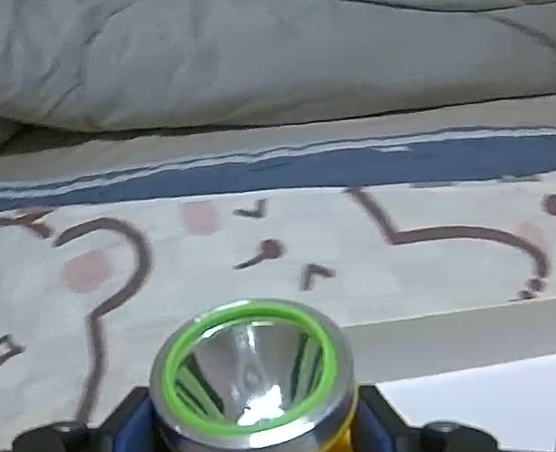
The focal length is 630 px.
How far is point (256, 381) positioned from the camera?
5.30 inches

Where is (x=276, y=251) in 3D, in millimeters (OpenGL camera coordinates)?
(-1, -20, -488)

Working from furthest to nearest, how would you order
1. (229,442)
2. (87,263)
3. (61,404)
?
(87,263) > (61,404) > (229,442)

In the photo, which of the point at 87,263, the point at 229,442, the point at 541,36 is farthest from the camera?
the point at 541,36

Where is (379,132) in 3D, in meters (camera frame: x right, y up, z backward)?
(0.104, 0.097, -0.642)

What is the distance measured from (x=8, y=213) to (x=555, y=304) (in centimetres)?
46.8

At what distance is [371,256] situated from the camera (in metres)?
0.482

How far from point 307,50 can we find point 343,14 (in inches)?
2.39

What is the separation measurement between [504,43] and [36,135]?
1.879 feet

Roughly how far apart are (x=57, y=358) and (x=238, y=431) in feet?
1.181

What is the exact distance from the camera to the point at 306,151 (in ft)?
2.010

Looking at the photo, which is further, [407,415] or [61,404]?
[61,404]

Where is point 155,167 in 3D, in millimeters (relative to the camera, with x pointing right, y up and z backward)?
(-124, 60, -635)

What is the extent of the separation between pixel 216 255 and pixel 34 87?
0.323 m

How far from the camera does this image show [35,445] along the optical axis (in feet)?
0.288

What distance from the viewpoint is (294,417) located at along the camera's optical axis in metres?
0.121

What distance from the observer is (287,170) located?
22.92 inches

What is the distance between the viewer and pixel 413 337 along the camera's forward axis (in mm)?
376

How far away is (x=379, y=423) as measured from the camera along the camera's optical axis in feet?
0.369

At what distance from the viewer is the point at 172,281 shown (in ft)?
1.560

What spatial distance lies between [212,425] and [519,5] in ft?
2.209

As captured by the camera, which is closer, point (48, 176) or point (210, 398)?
point (210, 398)

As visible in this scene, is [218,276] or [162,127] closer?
[218,276]
